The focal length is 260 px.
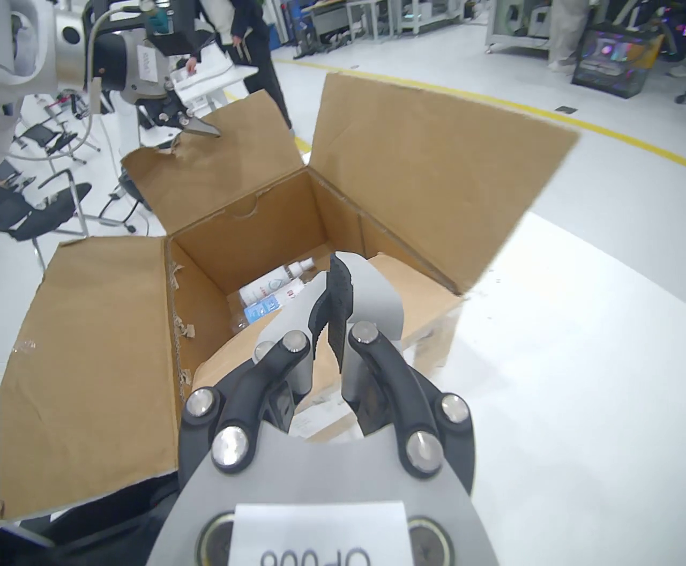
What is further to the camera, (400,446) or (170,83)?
(170,83)

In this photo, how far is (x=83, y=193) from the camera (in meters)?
1.553

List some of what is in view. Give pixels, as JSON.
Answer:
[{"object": "spray bottle", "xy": [280, 279]}, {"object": "labelled bottle", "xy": [257, 313]}]

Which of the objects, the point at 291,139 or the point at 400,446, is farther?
the point at 291,139

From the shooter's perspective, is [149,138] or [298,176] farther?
[149,138]

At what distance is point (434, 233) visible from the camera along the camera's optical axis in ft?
0.719

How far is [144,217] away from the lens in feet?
6.617

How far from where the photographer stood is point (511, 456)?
0.805 feet

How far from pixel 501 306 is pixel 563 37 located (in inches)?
115.60

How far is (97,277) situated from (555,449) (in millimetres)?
511

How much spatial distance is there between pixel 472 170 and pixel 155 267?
0.344 metres

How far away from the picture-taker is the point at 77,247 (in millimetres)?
304

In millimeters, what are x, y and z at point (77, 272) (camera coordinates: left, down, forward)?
(278, -3, 269)

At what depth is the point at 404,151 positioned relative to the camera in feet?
0.767

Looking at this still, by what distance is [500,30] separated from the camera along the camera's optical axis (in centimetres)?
233.3

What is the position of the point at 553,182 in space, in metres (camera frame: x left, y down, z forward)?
(-1.154, -0.481, 1.259)

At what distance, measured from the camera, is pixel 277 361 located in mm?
80

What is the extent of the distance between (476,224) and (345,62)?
4557 mm
